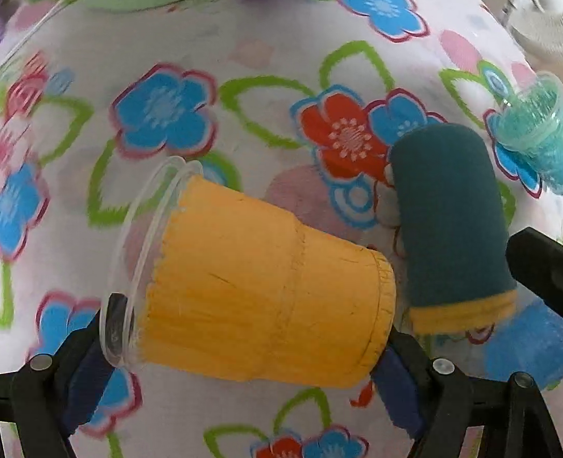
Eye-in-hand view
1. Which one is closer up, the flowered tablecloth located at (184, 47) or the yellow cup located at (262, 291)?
The yellow cup
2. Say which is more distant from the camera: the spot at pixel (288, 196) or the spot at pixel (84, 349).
The spot at pixel (288, 196)
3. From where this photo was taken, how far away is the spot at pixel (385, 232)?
Around 190 mm
